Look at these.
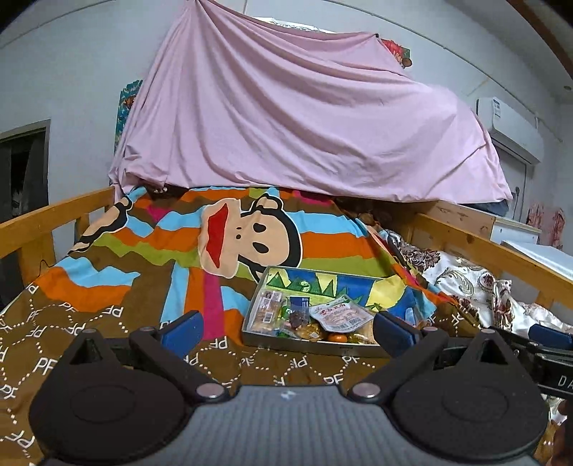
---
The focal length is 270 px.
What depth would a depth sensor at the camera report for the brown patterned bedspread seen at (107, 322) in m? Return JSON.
{"estimate_m": 0.326}

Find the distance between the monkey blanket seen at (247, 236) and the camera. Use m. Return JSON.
{"estimate_m": 0.722}

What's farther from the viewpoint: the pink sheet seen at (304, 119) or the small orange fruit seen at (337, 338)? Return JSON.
{"estimate": "pink sheet"}

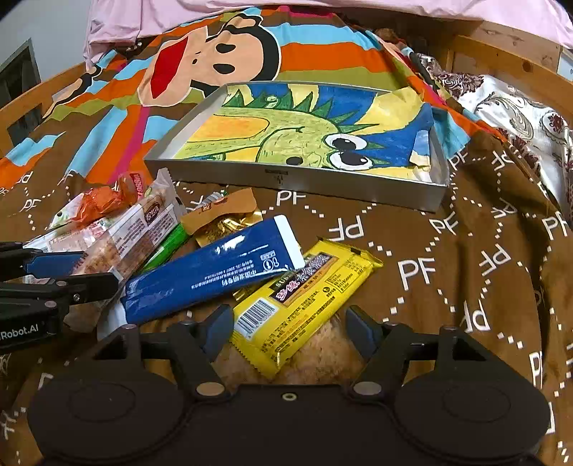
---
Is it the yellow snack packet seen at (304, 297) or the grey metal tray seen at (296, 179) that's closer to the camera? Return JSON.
{"estimate": "yellow snack packet"}

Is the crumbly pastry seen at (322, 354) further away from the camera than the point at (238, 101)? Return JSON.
{"estimate": false}

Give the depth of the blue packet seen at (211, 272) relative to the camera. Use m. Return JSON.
{"estimate_m": 0.174}

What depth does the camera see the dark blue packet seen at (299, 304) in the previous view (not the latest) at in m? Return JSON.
{"estimate_m": 0.565}

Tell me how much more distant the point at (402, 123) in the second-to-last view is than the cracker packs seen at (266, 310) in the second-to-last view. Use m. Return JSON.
{"estimate_m": 0.309}

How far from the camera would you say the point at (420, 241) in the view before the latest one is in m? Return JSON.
{"estimate_m": 0.922}

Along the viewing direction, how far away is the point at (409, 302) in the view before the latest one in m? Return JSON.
{"estimate_m": 0.565}

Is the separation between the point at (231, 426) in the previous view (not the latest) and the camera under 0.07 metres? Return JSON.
{"estimate": true}

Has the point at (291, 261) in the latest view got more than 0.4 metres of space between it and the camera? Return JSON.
{"estimate": false}

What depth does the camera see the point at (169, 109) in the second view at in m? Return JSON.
{"estimate_m": 0.389}

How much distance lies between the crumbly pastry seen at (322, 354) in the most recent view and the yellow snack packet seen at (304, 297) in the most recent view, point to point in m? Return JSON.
{"estimate_m": 0.037}

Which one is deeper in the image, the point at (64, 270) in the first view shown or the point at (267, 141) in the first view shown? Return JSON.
{"estimate": "point at (267, 141) in the first view shown"}

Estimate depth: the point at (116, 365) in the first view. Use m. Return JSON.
{"estimate_m": 0.061}

